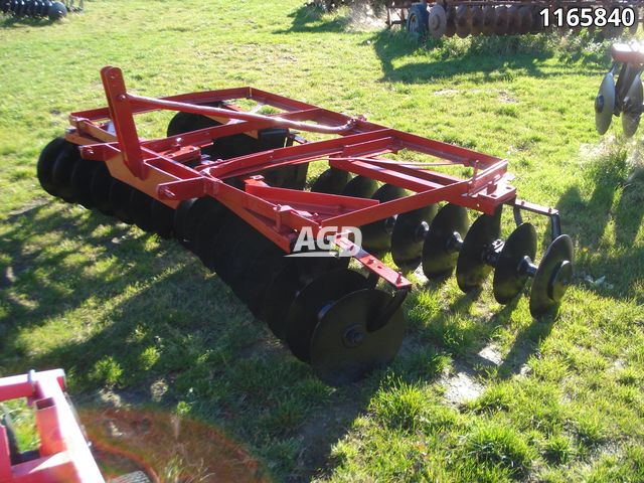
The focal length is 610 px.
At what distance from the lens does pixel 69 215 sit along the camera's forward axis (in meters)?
4.42

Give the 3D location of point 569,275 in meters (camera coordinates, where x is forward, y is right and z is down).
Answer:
(3.14, 1.28, 0.17)

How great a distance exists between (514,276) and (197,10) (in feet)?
52.5

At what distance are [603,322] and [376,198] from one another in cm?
144

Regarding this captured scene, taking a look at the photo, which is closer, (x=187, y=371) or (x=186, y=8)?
(x=187, y=371)

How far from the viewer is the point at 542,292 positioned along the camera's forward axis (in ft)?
10.1

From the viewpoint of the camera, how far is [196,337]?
3059 mm

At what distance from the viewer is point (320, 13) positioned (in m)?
14.9

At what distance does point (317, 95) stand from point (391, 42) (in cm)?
381

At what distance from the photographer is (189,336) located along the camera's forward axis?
307cm

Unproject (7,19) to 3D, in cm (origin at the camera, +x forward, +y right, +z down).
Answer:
(1527, -793, -560)

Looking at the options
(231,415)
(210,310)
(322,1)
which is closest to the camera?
(231,415)

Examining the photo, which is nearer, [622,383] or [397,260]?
[622,383]

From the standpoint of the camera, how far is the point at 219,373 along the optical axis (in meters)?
2.82

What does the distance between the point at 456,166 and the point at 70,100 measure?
5168 millimetres

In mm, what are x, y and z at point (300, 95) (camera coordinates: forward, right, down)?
(7797, -279, -1886)

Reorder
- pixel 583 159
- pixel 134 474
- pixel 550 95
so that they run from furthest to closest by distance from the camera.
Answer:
pixel 550 95 → pixel 583 159 → pixel 134 474

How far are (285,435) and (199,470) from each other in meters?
0.38

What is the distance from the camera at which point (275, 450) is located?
2.36 m

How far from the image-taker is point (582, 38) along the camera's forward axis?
10.1 m

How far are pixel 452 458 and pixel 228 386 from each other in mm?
1007

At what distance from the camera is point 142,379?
277 centimetres

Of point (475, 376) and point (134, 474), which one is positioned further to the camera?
point (475, 376)
